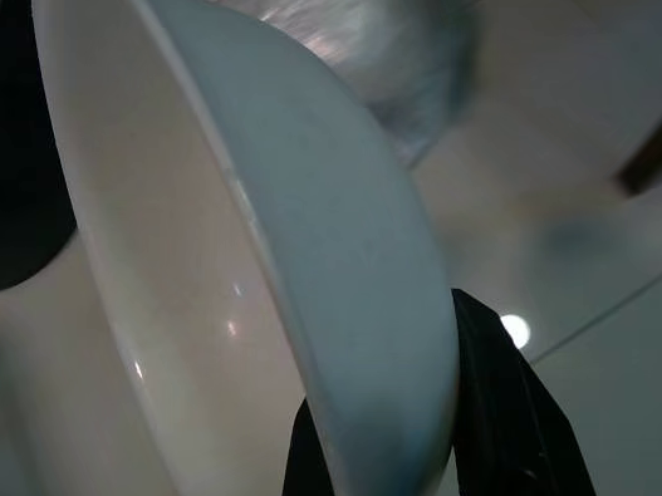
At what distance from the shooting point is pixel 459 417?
76 millimetres

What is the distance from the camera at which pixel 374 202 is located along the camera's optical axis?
0.246 feet

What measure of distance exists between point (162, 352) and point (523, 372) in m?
0.160

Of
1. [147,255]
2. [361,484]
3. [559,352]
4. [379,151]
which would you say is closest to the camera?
[361,484]

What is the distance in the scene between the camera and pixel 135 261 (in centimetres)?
19.9

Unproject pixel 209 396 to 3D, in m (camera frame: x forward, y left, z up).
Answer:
(0.196, 0.046, -0.056)

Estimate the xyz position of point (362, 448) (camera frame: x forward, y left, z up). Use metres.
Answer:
(0.061, -0.004, -0.024)

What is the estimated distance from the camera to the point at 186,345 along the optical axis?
0.661ft

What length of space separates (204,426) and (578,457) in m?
0.155

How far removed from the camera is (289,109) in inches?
2.87

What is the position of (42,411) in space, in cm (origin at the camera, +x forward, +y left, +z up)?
(90.8, 49.5, -28.1)

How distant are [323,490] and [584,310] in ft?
2.109

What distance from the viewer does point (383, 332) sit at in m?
0.066

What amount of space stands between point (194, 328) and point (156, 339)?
1.7 cm

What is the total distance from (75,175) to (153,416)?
3.72 inches

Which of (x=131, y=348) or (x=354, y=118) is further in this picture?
(x=131, y=348)

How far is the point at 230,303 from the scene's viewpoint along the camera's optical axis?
193 millimetres

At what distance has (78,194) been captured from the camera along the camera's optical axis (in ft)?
0.637

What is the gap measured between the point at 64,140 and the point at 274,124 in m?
0.137

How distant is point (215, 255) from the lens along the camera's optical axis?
0.623ft

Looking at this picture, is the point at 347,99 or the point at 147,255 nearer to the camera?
the point at 347,99

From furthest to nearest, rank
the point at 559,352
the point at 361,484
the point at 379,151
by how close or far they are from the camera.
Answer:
the point at 559,352 > the point at 379,151 > the point at 361,484
